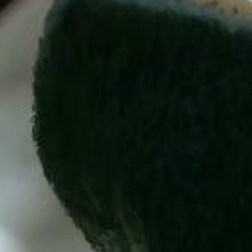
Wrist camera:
The real-world distance between the point at (102, 196) and the point at (230, 164) is approximately 1.8 cm.
Given the point at (6, 115) and the dark green sponge near (208, 147), the farther one from the lens is the point at (6, 115).
The distance between the camera and the point at (152, 104) comes out to 7.3 cm.
From where the picture was taken, the point at (230, 164) is about 7.1 cm away.
Looking through the camera, the point at (79, 178) is about 7.9 cm away.
From the viewpoint of this photo, the point at (102, 196) is 7.7 cm away.
